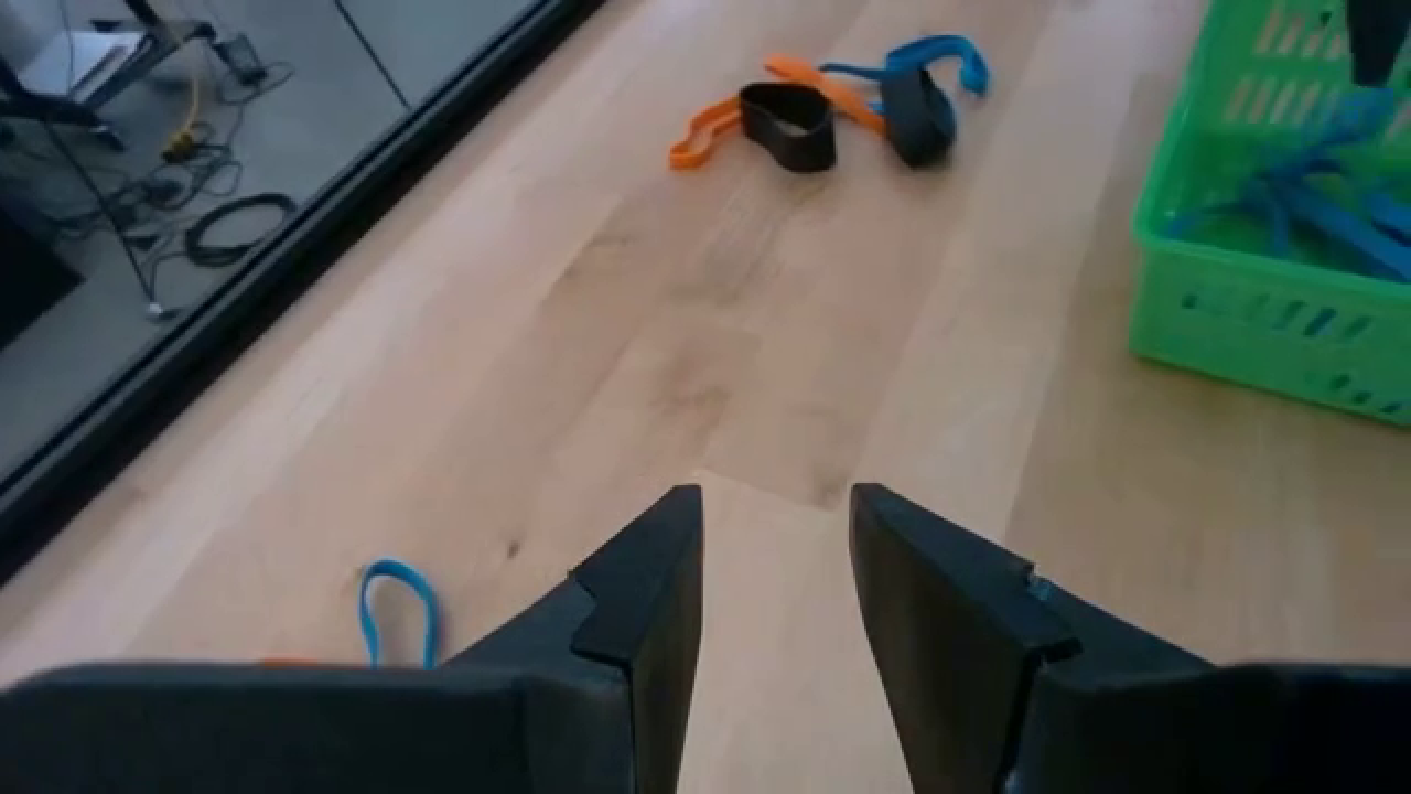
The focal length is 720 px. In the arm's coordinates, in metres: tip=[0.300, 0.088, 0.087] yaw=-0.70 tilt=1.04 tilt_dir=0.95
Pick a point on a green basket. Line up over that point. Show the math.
Green basket: at (1290, 327)
Where the gripper would land: (804, 712)
Offset right in the picture ≈ 0.134 m
Offset up in the picture ≈ 0.078 m
Picture right, in the arm's axes = (cos(yaw), sin(yaw)) = (cos(-0.70), sin(-0.70)) = (0.765, -0.644)
Picture up, in the arm's axes = (-sin(yaw), cos(yaw)) = (0.644, 0.765)
Move = offset right * picture right + offset up * picture up = 0.134 * (0.765, -0.644) + 0.078 * (0.644, 0.765) = (0.153, -0.027) m
Target = tip + move = (0.300, 0.088) + (0.153, -0.027) = (0.453, 0.061) m
Distance to move = sqrt(0.153^2 + (-0.027)^2) = 0.155 m
Already lined up (within 0.02 m)? 0.155 >= 0.02, so no
